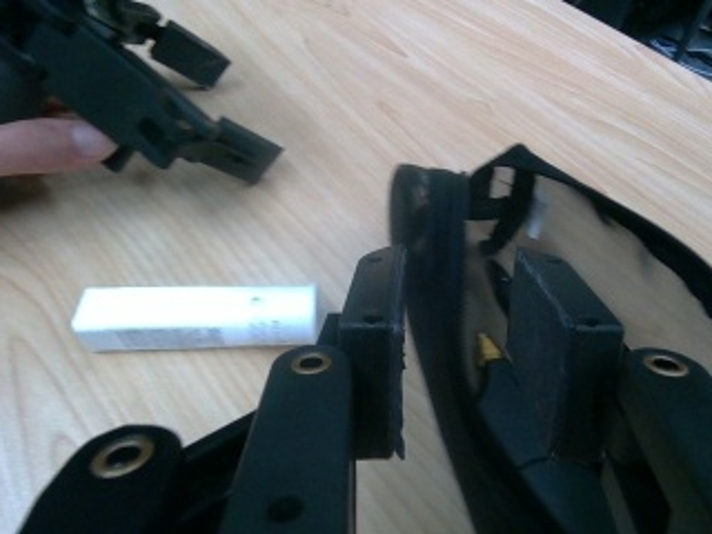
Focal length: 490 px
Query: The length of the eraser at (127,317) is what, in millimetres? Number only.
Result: 89
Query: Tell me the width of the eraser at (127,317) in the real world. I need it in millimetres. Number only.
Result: 23
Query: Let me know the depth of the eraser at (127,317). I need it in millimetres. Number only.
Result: 180
